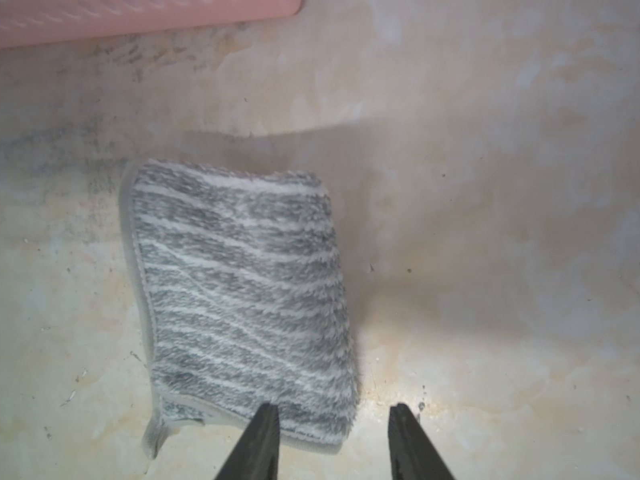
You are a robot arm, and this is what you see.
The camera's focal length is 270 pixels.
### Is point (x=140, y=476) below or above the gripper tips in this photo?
In the photo, point (x=140, y=476) is below the gripper tips.

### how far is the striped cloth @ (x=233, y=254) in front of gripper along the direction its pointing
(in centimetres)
Still 4.5 centimetres.

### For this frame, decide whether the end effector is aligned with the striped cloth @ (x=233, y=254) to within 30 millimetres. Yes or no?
No.

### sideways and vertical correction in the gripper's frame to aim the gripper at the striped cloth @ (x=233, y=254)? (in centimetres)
Move the gripper 5.1 centimetres left and 3.1 centimetres up.

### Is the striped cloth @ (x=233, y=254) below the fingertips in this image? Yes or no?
No.

